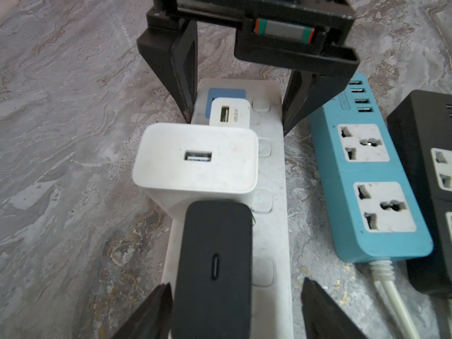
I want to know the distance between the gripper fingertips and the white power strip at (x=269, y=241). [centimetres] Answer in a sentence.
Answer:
The straight-line distance between the gripper tips and the white power strip at (x=269, y=241) is 3.9cm.
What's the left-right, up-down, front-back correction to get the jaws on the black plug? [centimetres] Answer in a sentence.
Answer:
Relative to the jaws and in their own frame, the black plug is 0.8cm to the left, 2.7cm up and 1.3cm back.
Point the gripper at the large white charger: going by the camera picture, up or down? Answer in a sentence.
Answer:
Going by the hand-eye camera, the hand must shift toward the large white charger up.
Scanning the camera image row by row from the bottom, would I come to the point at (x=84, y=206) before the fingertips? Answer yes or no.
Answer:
No.
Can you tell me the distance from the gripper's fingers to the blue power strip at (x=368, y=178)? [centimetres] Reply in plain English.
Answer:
Straight-line range from the fingertips to the blue power strip at (x=368, y=178): 11.9cm.
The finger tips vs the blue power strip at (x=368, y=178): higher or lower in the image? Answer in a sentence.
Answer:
In the image, the finger tips appear lower than the blue power strip at (x=368, y=178).
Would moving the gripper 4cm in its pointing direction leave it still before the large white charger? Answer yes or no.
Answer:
no
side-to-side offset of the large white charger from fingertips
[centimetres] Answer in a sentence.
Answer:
The off-center distance of the large white charger from the gripper centerline is 1.7cm to the left.
